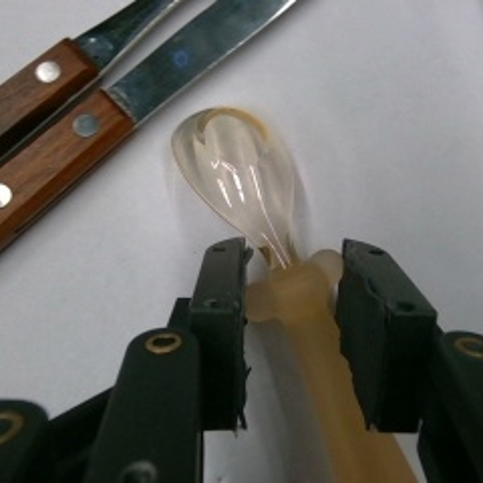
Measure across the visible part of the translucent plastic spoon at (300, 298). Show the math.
Real span ≈ 2.0 cm
Edge pixels: (252, 321), (336, 282)
Span in pixels = sqrt((336 - 252)^2 + (321 - 282)^2) = 93 px
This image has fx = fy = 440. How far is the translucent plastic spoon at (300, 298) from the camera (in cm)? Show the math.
Depth = focal length * real span / span in pixels = 440 * 2.0 / 93 = 9.5 cm
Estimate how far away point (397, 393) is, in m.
0.074
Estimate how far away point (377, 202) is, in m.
0.115
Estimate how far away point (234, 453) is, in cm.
10.1
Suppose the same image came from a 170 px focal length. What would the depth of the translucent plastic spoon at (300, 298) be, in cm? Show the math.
Depth = focal length * real span / span in pixels = 170 * 2.0 / 93 = 3.7 cm
